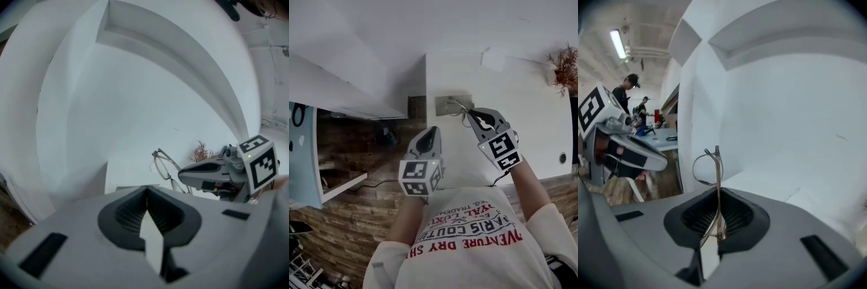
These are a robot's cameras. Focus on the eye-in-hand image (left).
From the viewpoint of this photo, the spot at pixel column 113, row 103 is 13.8 inches away.
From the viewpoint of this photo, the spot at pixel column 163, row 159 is 21.4 inches away.
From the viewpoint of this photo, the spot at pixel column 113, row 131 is 15.6 inches away.
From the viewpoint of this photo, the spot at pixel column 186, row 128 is 20.4 inches away.
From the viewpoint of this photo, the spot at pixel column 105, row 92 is 12.7 inches away.
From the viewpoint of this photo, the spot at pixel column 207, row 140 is 25.3 inches away.
